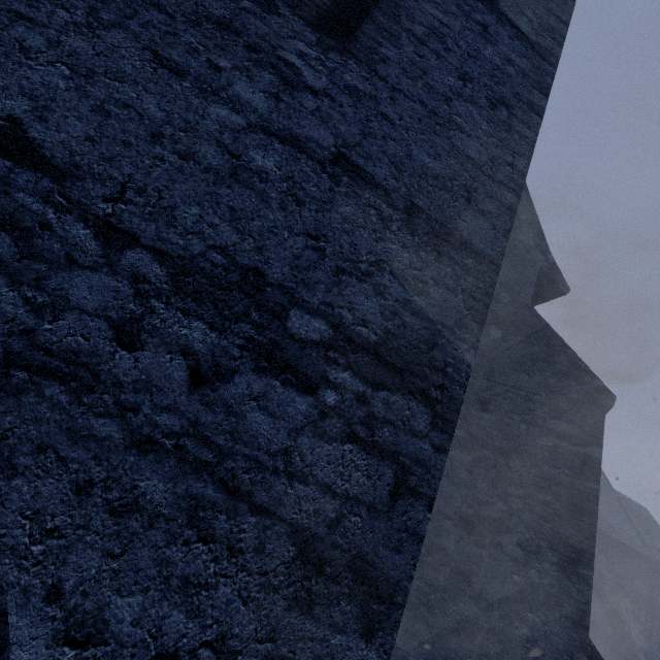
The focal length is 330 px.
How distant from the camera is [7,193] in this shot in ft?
4.39

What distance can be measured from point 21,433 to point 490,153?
2.99 m

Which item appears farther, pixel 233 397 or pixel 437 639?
pixel 437 639

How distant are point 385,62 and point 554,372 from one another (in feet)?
14.0

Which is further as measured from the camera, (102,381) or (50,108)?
(50,108)

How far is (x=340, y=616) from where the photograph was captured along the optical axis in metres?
1.31

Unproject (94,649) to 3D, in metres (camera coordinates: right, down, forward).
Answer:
(-0.77, 1.04, 1.07)

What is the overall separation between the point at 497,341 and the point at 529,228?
2449 mm

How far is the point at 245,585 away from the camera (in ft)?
4.08

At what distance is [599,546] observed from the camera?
812 inches

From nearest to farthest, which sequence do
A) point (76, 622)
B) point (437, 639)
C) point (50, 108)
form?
point (76, 622), point (50, 108), point (437, 639)

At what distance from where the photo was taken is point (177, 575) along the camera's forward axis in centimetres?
119

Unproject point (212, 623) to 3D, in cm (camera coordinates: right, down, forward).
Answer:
(-42, 105, 119)

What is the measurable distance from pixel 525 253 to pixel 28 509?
667 cm

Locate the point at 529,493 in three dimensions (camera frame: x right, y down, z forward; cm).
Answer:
(240, 196, 396)

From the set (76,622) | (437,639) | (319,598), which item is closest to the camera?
(76,622)

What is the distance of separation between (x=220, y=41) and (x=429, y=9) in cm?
177

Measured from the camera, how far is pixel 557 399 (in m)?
4.35

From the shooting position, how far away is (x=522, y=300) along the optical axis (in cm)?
542

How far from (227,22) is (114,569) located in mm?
2728

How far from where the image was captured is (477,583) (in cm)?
366

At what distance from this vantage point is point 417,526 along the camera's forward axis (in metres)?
1.50

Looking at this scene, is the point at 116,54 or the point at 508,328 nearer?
the point at 116,54
